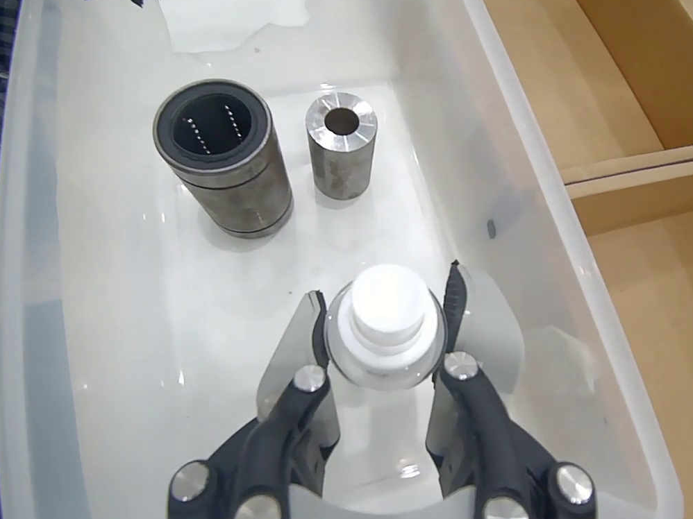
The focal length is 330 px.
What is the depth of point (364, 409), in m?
0.194
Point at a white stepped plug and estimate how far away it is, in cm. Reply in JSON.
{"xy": [385, 326], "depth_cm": 9.0}
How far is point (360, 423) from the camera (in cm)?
19.2
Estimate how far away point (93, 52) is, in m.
0.165
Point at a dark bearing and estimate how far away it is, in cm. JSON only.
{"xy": [223, 159], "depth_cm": 14.3}
